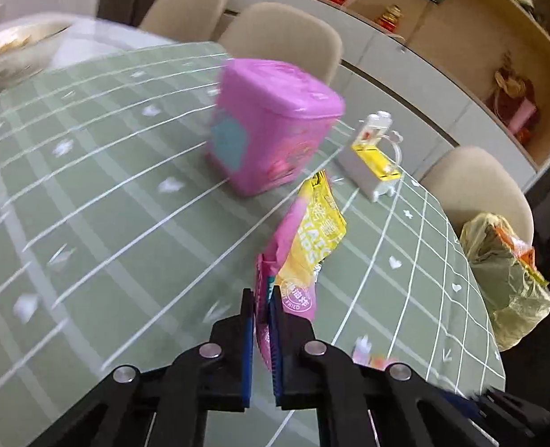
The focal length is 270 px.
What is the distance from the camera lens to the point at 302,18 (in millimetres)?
703

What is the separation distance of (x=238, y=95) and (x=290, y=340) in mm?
152

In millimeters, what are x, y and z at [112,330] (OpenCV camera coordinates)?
(-87, 58, 120)

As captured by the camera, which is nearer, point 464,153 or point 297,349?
point 297,349

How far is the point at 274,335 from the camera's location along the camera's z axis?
0.087 m

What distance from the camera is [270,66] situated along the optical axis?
17.8 cm

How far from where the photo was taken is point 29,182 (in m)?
0.144

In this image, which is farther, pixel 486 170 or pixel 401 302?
pixel 486 170

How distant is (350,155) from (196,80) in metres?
0.223

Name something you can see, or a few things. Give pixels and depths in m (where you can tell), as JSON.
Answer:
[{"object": "yellowish trash bag", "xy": [502, 277]}, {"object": "small white-and-yellow appliance", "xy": [372, 161], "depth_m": 0.295}, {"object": "pink lidded bin", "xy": [270, 125], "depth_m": 0.164}, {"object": "pink-and-yellow chip bag", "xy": [308, 250], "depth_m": 0.158}, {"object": "green checked tablecloth", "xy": [83, 215], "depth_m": 0.153}]

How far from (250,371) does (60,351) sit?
111mm

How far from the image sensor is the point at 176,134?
23.8 centimetres

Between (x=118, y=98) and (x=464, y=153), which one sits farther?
(x=464, y=153)

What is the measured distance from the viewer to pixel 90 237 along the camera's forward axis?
0.146m

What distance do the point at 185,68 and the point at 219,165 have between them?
23.3 centimetres

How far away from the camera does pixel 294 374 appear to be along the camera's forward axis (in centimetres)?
6.8

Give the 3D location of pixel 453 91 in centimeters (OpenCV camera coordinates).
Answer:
(64.8, -47.7, 74.9)

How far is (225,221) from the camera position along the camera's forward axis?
19.8 centimetres
